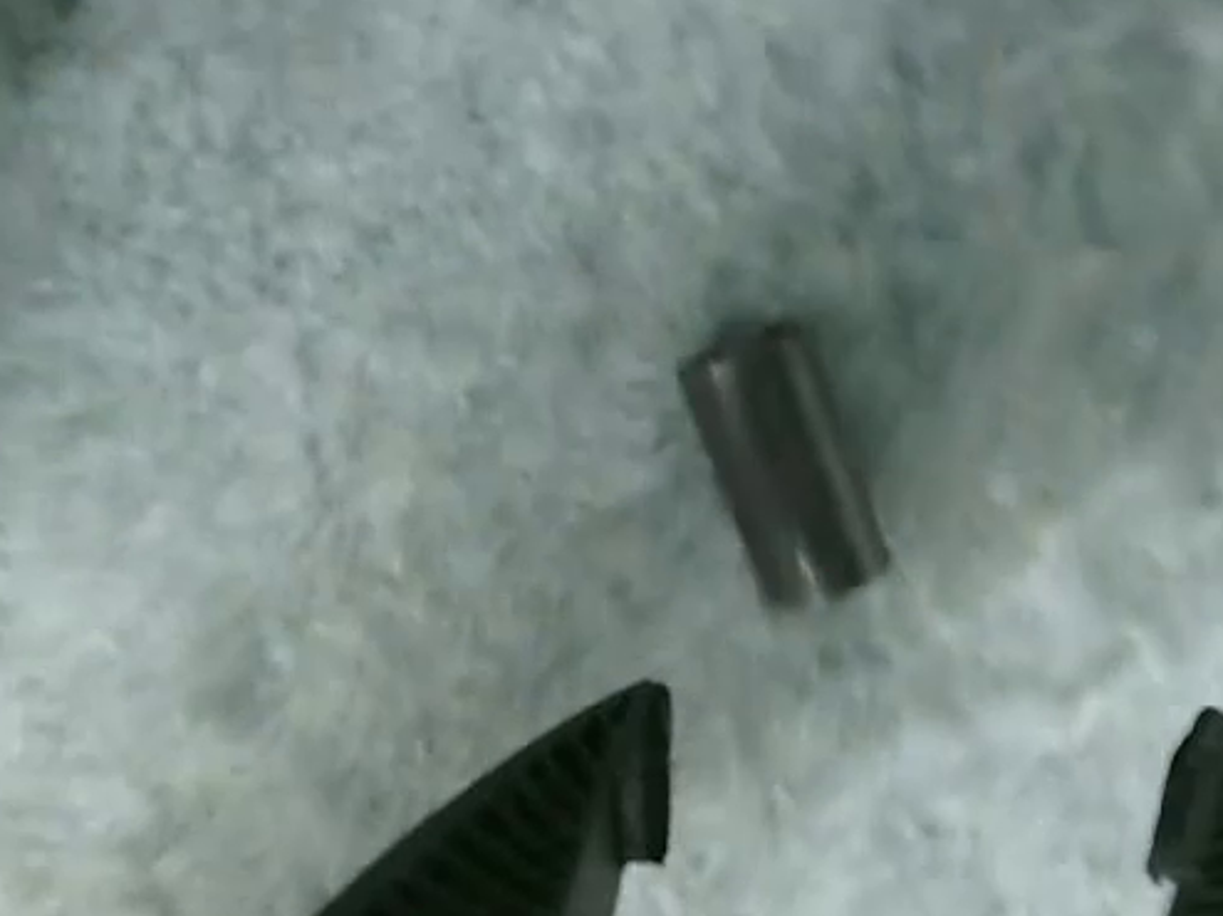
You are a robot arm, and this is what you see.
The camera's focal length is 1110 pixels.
For a two-finger grasp, how wide is the short dark sleeve at column 788, row 461? No need to be exact. Tell me briefly.
Answer:
Probably around 19 mm.
The short dark sleeve at column 788, row 461 — depth? No need to be exact. Tell me briefly.
Answer:
Looks like 145 mm.
So how long's the short dark sleeve at column 788, row 461? No need to be exact. Tell me briefly.
Answer:
Best guess, 38 mm.
